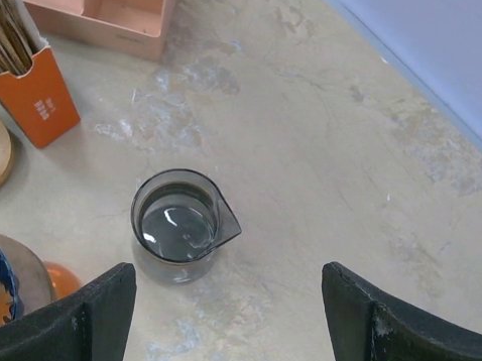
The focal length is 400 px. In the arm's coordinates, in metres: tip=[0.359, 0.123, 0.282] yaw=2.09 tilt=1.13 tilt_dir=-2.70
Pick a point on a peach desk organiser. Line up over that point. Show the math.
Peach desk organiser: pixel (120, 15)
Spot straight below the gripper: (187, 303)
Offset right in the image ≈ -0.087 m
Offset up in the image ≈ 0.328 m
Image right, in the arm's axes = (cos(yaw), sin(yaw)) = (cos(2.09), sin(2.09)) = (-0.496, 0.868)
Image up, in the arm's axes = (-sin(yaw), cos(yaw)) = (-0.868, -0.496)
Move = offset right × image right + offset up × image up = -0.087 × (-0.496, 0.868) + 0.328 × (-0.868, -0.496) = (-0.242, -0.238) m
Target = tip + move = (0.359, 0.123) + (-0.242, -0.238) = (0.117, -0.115) m
Length of the move = √((-0.242)² + (-0.238)²) = 0.339 m
Lined up to begin with (within 0.02 m)? 0.339 ≥ 0.02, so no
